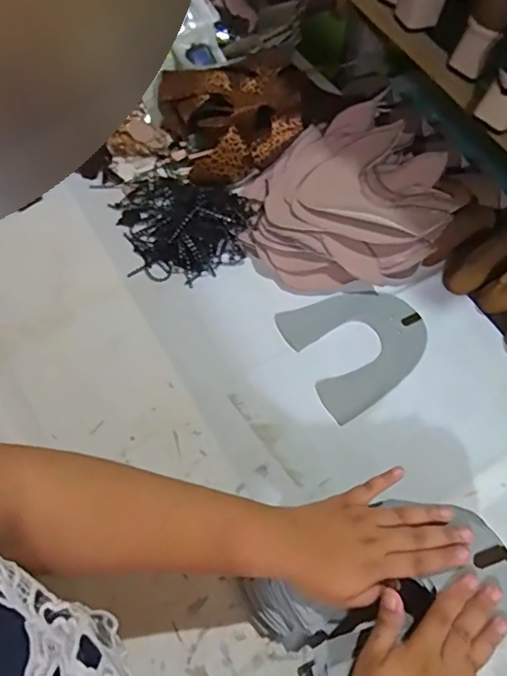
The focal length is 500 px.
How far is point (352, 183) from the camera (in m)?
0.617
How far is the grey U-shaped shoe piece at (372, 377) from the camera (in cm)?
58.9
